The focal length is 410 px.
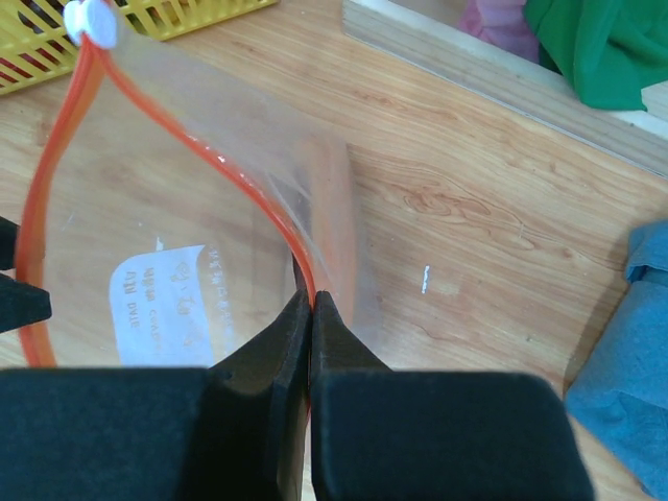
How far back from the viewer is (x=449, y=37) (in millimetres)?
350

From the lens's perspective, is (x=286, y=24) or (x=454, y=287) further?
(x=286, y=24)

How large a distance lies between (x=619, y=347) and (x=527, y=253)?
0.10m

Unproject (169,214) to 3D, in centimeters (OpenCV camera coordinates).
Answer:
(-15.4, -3.2, 38.7)

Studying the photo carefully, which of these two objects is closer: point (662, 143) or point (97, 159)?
point (662, 143)

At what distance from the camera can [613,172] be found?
1.266 feet

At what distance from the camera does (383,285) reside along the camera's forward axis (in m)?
0.38

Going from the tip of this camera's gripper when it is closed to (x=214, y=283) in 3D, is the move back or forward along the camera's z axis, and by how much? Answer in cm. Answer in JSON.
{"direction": "forward", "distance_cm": 22.9}

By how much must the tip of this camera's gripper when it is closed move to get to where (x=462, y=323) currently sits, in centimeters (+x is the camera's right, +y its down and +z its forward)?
(12.7, 4.9, 22.2)

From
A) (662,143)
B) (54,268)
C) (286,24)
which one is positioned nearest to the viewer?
(662,143)

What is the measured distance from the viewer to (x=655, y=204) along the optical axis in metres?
0.38

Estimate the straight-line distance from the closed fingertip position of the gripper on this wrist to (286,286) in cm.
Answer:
23.1

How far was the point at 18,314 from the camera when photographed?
154 mm

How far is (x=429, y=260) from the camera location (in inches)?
14.90

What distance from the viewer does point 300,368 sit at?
7.9cm

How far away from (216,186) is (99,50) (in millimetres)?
253

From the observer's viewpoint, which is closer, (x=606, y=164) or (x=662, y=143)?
(x=662, y=143)

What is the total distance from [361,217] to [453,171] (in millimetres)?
99

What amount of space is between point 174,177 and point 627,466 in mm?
474

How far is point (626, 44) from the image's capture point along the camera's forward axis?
1.146ft

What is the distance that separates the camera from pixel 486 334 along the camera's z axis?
36.9 centimetres

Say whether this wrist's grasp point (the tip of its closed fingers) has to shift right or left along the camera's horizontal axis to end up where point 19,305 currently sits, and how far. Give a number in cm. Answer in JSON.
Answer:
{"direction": "left", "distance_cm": 11.3}

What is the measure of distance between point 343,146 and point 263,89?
0.10 meters

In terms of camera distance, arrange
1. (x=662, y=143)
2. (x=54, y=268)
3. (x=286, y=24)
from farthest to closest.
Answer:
(x=286, y=24)
(x=54, y=268)
(x=662, y=143)

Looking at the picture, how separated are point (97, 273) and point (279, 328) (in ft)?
1.14

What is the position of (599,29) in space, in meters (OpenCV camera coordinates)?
(0.170, -0.138, 0.253)

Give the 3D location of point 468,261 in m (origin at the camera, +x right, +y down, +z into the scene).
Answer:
(0.128, 0.013, 0.378)
